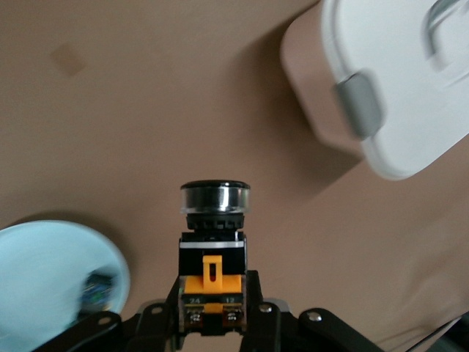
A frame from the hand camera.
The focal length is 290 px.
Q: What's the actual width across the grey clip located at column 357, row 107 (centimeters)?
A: Around 3.5 cm.
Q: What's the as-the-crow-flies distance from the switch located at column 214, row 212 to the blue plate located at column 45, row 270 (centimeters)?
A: Around 34.7 cm.
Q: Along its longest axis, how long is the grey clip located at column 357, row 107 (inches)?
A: Around 2.5 in.
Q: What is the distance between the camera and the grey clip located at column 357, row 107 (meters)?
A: Around 0.276 m.
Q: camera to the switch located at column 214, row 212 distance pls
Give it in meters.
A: Around 0.121 m.
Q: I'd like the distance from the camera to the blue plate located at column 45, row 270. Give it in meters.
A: Around 0.356 m.
